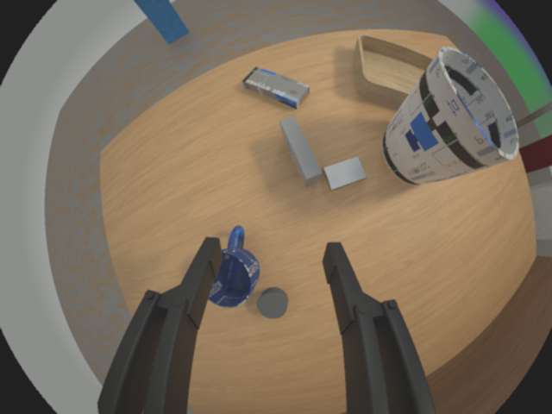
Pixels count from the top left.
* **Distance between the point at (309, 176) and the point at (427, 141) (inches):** 5.5 in
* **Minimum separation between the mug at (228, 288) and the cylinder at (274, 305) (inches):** 0.6 in
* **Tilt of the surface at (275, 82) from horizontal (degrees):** 0°
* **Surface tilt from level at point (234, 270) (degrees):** 0°
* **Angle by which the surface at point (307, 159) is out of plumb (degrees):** 90°
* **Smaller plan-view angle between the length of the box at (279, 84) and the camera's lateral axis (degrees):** 34°
